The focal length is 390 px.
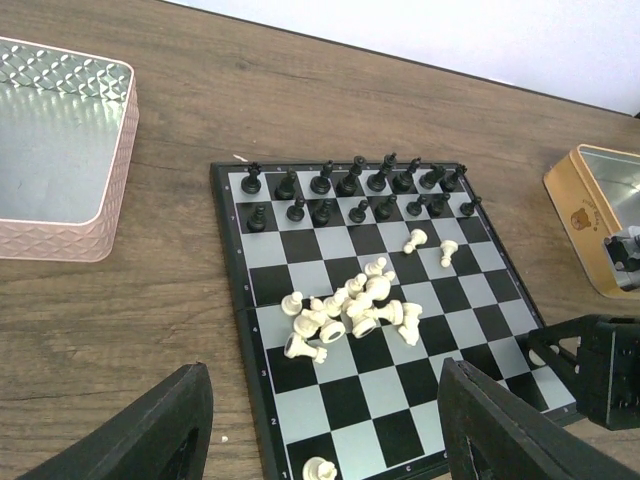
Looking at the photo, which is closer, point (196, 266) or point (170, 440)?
point (170, 440)

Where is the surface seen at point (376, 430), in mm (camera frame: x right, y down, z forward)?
(37, 131, 272)

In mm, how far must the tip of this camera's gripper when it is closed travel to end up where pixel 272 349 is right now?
193

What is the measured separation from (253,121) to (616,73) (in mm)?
655

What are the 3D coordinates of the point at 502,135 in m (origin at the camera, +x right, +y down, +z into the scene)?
(0.250, -0.151, 0.546)

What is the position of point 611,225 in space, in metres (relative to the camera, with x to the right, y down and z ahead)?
(0.314, -0.020, 0.423)

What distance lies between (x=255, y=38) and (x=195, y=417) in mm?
509

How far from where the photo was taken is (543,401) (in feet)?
1.064

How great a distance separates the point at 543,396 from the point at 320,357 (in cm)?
19.9

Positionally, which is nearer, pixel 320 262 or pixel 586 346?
pixel 586 346

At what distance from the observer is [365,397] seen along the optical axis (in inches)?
11.08

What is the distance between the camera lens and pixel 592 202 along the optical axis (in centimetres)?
44.8

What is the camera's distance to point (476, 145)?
0.515 meters

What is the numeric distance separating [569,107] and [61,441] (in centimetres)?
79.0

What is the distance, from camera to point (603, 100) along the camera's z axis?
2.360ft

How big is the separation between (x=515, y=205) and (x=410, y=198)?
0.161 metres

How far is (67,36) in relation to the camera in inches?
15.75

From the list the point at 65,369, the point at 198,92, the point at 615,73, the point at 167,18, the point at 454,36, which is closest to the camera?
the point at 65,369

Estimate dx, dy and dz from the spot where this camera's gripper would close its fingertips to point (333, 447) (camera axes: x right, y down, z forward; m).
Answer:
(0.006, 0.101, 0.163)

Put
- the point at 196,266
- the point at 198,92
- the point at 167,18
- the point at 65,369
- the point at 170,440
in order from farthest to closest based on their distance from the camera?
the point at 167,18 > the point at 198,92 > the point at 196,266 > the point at 65,369 > the point at 170,440

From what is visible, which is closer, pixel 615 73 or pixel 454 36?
pixel 454 36

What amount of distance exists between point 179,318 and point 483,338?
252 millimetres

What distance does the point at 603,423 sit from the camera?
24.0 cm

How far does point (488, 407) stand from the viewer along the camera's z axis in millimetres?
69

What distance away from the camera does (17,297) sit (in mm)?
263

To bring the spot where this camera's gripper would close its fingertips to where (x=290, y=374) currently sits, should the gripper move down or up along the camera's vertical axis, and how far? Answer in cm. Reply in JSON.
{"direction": "down", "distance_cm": 5.7}

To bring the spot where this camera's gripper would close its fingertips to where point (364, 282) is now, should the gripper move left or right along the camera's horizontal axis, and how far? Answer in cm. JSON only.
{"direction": "right", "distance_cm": 3.1}
